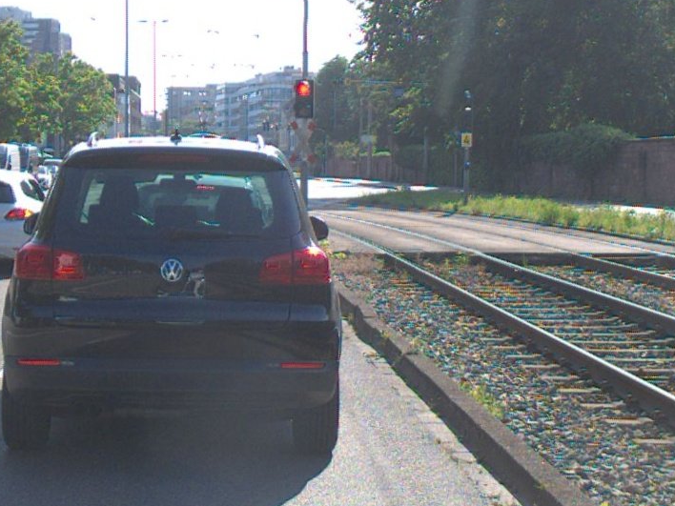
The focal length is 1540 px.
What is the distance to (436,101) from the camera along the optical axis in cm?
7718

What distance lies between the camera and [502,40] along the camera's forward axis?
69.4 meters

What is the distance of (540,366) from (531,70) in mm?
57975

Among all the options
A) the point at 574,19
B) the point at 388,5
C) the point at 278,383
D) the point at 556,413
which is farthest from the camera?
the point at 388,5

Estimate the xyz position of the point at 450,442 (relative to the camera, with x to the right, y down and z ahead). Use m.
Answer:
(0.66, 1.05, 9.10)

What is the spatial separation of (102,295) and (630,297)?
11.9 meters

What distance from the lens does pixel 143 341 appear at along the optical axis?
761 centimetres

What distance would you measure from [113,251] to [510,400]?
12.0 ft

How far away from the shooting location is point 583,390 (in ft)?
36.3

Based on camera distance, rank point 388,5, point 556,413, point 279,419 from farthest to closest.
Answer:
point 388,5 → point 556,413 → point 279,419

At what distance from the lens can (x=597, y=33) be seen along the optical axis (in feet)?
221

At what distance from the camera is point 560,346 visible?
13.1 metres

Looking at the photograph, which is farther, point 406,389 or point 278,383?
point 406,389

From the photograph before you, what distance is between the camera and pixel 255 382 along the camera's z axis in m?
7.58

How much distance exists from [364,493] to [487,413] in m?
2.04

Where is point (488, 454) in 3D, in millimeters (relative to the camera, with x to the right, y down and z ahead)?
(832, 1061, 8670)

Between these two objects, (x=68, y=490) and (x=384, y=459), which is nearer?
(x=68, y=490)

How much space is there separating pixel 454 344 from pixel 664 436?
15.1 ft

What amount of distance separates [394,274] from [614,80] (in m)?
49.9

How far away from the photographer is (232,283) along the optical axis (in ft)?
25.0

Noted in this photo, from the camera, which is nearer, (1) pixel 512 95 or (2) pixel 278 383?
(2) pixel 278 383

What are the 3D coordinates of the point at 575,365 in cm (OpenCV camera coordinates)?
(187, 84, 1234)

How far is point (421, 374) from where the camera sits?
11394mm
